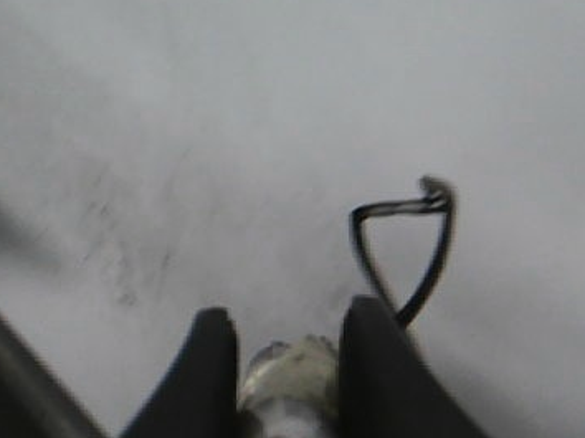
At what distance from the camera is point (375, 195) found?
227mm

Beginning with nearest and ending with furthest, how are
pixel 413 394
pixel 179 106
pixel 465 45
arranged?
pixel 413 394 → pixel 465 45 → pixel 179 106

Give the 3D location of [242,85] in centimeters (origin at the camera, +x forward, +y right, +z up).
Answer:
(25.0, -1.6, 4.2)

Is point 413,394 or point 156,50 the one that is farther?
point 156,50

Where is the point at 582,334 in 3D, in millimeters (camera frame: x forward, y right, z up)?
(201, 70, -28)

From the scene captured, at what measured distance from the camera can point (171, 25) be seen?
0.264 meters

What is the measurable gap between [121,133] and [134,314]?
0.063 m

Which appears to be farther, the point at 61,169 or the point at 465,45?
the point at 61,169

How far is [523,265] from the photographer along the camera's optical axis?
20.8cm

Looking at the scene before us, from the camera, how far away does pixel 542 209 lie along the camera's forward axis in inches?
8.00

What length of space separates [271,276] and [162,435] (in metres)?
0.170

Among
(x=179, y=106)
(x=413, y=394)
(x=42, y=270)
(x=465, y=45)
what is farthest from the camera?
(x=42, y=270)

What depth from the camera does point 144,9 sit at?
0.270m

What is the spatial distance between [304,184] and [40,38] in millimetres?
128

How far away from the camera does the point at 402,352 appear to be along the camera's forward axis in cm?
9.5

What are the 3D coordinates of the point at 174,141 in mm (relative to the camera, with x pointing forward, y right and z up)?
(267, -39, 26)

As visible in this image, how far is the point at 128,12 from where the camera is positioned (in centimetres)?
27.3

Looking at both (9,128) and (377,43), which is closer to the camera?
(377,43)

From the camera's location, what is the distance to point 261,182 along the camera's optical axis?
248mm

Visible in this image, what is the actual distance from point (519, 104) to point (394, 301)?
0.214 feet

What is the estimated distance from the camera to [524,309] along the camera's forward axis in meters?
0.209

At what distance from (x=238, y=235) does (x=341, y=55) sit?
0.066 m
